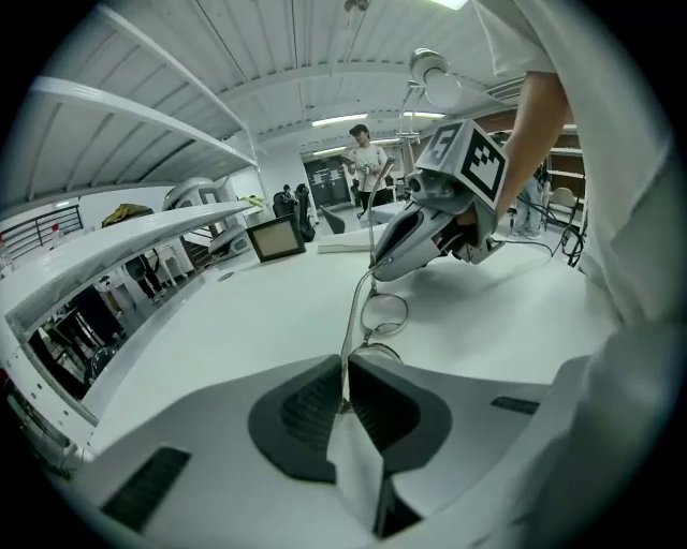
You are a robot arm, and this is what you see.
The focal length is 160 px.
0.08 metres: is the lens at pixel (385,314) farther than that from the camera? Yep.
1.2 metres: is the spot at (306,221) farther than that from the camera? Yep.
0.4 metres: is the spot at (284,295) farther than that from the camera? Nope.
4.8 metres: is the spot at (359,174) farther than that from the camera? Nope.
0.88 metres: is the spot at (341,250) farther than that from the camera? Nope.
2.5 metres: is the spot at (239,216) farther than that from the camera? Nope.
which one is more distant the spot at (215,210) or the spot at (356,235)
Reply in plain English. Given the spot at (215,210) and the spot at (356,235), the farther one from the lens is the spot at (215,210).
